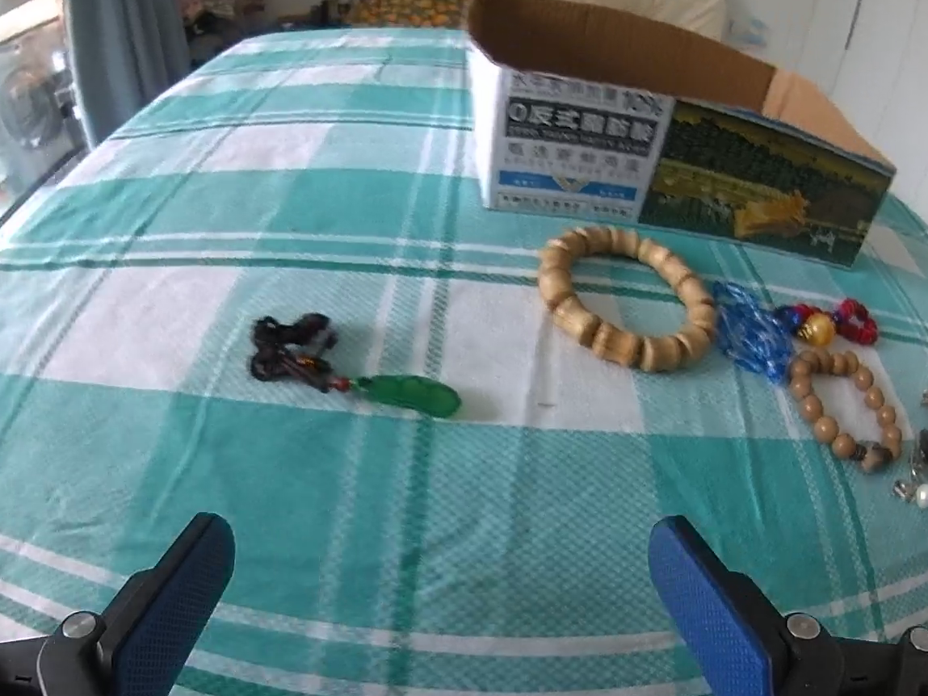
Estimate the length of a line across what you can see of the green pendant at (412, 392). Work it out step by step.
Real span ≈ 3.6 cm
Opposite edges: (355, 378), (459, 404)
Apparent span = sqrt((459 - 355)^2 + (404 - 378)^2) = 107 px
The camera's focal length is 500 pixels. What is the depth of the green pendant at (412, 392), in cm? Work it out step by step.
Distance from the camera = focal length * real span / apparent span = 500 * 3.6 / 107 = 16.8 cm
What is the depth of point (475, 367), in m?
0.182
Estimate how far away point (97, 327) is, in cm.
18.6
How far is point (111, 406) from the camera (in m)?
0.160
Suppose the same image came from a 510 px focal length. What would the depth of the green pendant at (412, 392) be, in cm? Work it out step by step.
Distance from the camera = focal length * real span / apparent span = 510 * 3.6 / 107 = 17.2 cm
